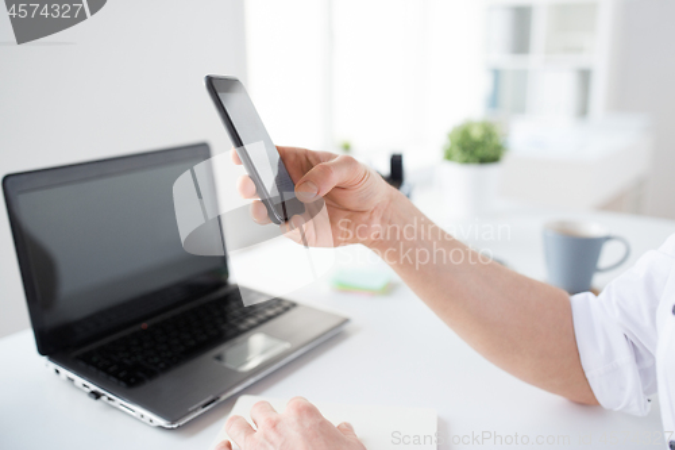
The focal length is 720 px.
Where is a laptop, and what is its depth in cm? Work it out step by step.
Location: (141, 292)
Edge pixels: (6, 176), (249, 384)
Apparent size = √((249 − 6)² + (384 − 176)²) = 320 px
Real size ≈ 36.9 cm
Distance from the camera = focal length × real size / apparent size = 720 × 36.9 / 320 = 83.0 cm
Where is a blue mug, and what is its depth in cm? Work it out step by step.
Location: (577, 253)
Edge pixels: (547, 266), (620, 237)
Apparent size = √((620 − 547)² + (266 − 237)²) = 79 px
Real size ≈ 10.5 cm
Distance from the camera = focal length × real size / apparent size = 720 × 10.5 / 79 = 95.7 cm
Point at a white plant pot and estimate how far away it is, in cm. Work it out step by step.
Location: (469, 187)
Edge pixels: (440, 188), (498, 187)
Apparent size = √((498 − 440)² + (188 − 187)²) = 58 px
Real size ≈ 10.5 cm
Distance from the camera = focal length × real size / apparent size = 720 × 10.5 / 58 = 130.3 cm
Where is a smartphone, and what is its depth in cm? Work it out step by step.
Location: (255, 147)
Edge pixels: (218, 76), (290, 216)
Apparent size = √((290 − 218)² + (216 − 76)²) = 157 px
Real size ≈ 15.0 cm
Distance from the camera = focal length × real size / apparent size = 720 × 15.0 / 157 = 68.8 cm
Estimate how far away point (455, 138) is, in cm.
126.5
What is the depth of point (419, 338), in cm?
88.2
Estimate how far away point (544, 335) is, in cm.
78.0
